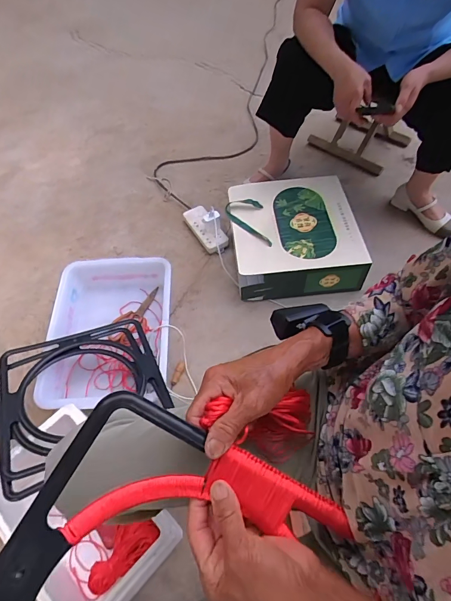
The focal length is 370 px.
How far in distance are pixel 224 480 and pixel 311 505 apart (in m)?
0.090

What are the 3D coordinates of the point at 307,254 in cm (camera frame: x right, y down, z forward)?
(22.5, -12.7, 100.3)

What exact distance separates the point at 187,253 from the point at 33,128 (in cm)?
94.6

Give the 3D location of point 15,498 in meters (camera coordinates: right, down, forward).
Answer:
(-0.367, 0.346, 0.638)

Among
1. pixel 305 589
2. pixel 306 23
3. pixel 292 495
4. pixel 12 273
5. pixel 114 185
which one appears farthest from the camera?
pixel 114 185

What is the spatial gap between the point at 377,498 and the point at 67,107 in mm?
1825

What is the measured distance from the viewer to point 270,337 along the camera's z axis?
103.2cm

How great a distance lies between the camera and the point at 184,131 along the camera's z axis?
1531 mm

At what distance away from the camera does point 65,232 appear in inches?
49.12

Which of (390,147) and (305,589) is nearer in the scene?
(305,589)

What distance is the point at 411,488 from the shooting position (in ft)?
0.938

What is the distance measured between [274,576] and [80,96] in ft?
6.159

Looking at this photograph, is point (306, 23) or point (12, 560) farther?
point (306, 23)

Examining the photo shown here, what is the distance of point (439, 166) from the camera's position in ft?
3.251

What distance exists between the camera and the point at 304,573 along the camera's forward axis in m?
0.286

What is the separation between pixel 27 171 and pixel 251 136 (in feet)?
2.981

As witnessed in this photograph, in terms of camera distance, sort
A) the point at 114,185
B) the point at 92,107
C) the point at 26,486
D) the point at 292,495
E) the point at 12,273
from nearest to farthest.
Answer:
the point at 292,495 → the point at 26,486 → the point at 12,273 → the point at 114,185 → the point at 92,107

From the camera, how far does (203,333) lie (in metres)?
1.040

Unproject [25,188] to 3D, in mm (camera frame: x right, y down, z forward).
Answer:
(-735, -412, 1346)

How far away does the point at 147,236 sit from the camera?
3.989ft

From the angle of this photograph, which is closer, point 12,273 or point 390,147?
point 12,273

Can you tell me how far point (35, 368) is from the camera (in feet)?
2.796

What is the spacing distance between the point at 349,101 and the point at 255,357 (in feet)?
2.390
